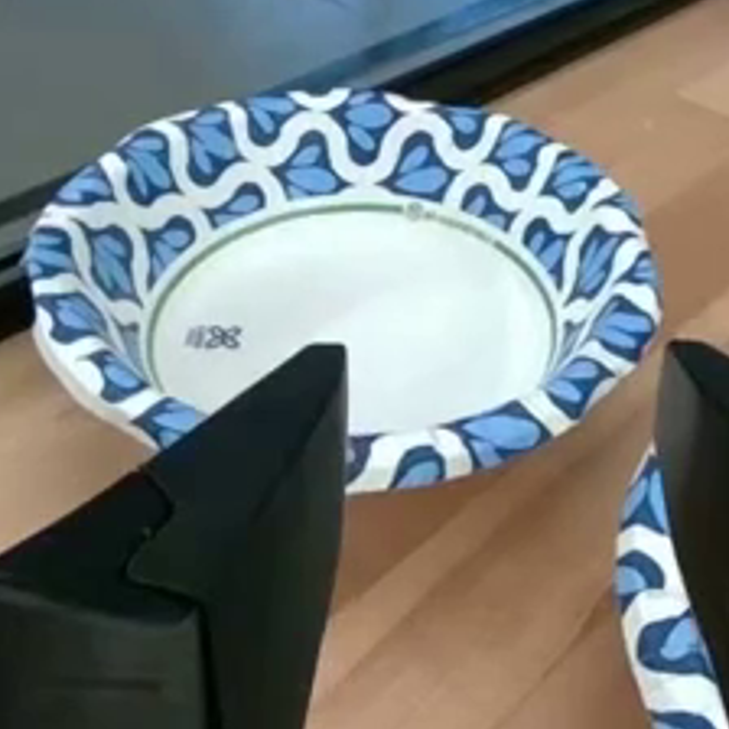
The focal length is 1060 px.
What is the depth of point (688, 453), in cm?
9.4
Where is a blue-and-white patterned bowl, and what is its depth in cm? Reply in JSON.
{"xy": [379, 222], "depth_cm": 37.1}
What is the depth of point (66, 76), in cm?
219.1
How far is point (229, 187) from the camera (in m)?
0.362
